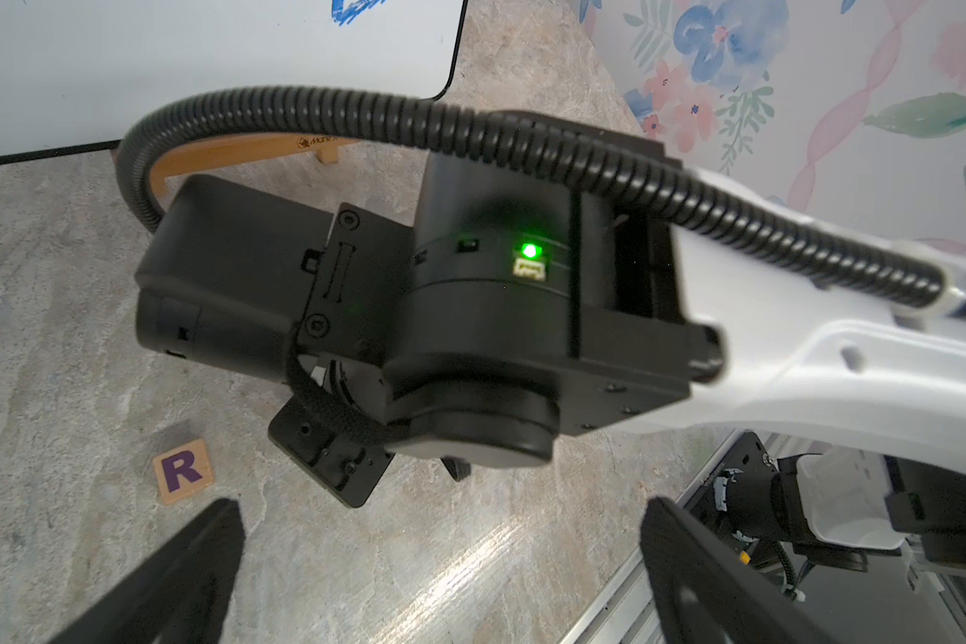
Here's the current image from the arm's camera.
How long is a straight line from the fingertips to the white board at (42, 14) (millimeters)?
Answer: 331
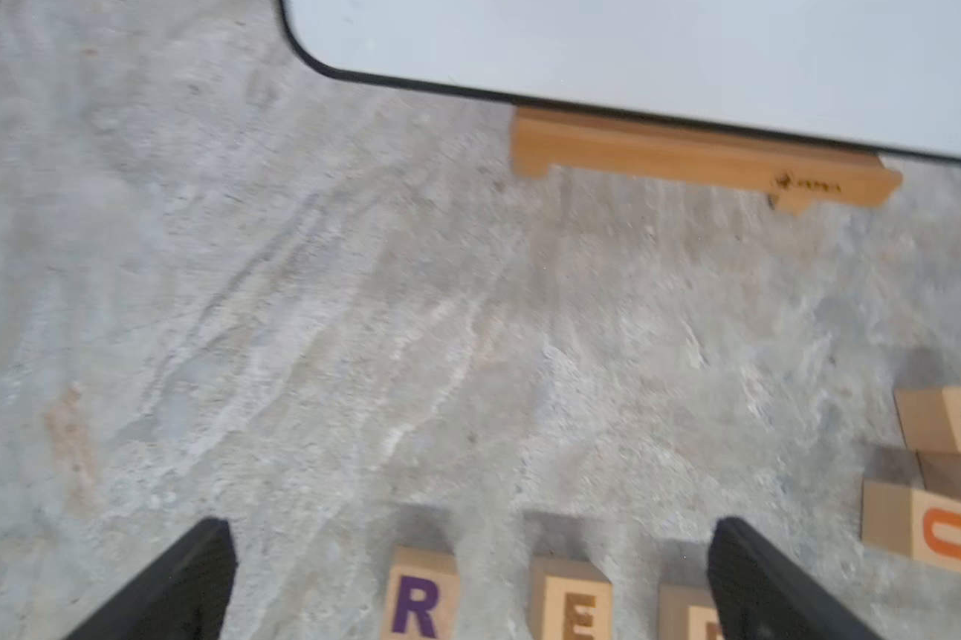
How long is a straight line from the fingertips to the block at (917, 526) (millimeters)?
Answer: 258
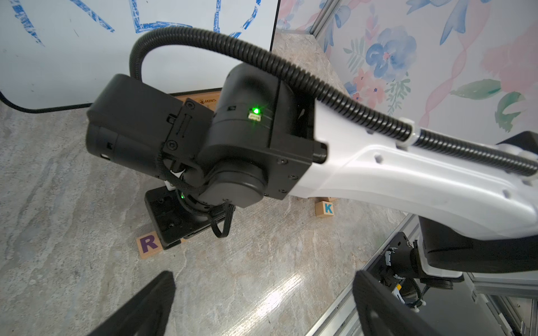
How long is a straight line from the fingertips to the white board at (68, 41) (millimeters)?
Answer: 346
